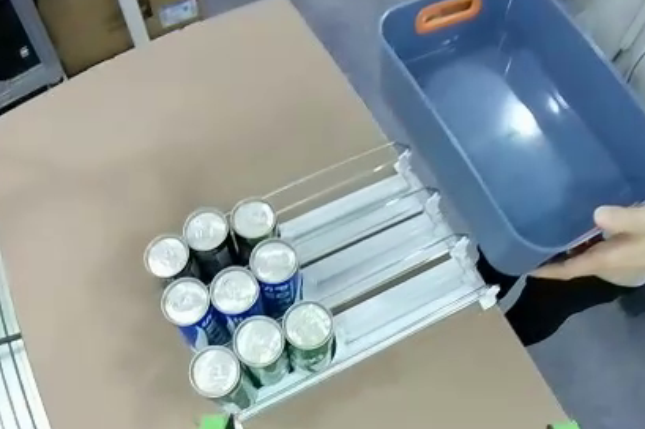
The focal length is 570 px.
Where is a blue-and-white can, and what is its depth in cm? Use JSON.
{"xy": [275, 267], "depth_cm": 58.7}
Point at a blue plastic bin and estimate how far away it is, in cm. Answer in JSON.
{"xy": [530, 133], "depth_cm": 58.9}
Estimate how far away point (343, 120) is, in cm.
83.3
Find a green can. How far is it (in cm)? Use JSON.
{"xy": [309, 327], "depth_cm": 56.7}
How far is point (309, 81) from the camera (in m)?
0.856
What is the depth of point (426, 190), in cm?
79.4
